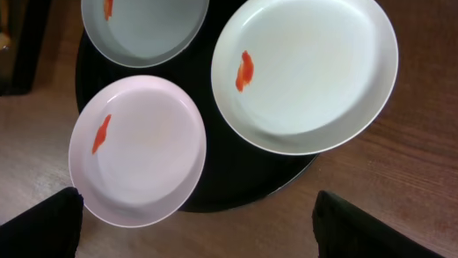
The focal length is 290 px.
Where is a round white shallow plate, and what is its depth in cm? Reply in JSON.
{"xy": [310, 29], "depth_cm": 31.7}
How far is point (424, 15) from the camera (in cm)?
29.3
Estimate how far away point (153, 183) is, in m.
0.369
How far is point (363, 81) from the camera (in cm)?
28.5
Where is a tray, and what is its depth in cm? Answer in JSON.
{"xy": [246, 173], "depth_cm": 33.5}
